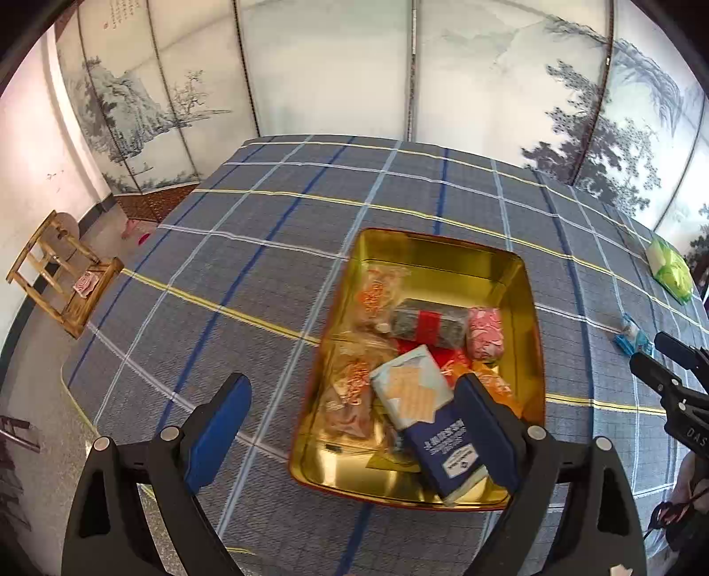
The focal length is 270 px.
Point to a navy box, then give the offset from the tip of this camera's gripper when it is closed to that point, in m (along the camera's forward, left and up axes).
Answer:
[448,448], offset (0.031, -0.066, -0.067)

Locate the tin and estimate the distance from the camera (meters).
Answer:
(530, 310), 0.212 meters

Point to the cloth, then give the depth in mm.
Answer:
[248,275], 305 mm

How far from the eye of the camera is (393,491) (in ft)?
0.565

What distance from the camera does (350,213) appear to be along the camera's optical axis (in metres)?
0.364

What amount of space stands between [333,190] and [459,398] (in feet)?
1.234

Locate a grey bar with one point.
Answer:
[428,321]

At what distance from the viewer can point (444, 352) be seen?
220 mm

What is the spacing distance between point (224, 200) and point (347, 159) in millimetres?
237

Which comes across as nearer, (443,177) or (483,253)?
(483,253)

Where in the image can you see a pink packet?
[485, 332]

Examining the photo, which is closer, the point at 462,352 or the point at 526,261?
the point at 462,352

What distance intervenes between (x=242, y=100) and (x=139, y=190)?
3.381ft

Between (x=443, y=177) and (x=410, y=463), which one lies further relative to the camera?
(x=443, y=177)

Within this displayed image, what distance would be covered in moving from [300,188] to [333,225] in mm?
119

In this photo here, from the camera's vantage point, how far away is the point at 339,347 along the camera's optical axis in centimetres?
23.4

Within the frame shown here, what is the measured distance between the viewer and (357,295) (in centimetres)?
25.9

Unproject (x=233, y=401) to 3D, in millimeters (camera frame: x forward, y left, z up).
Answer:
(90, 44, -37)

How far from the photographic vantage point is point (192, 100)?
700mm

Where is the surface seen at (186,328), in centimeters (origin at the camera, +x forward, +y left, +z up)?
(26.5, 18.6, -3.1)

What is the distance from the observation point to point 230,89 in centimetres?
63.4

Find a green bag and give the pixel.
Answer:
(671,268)

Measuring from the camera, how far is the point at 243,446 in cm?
19.5
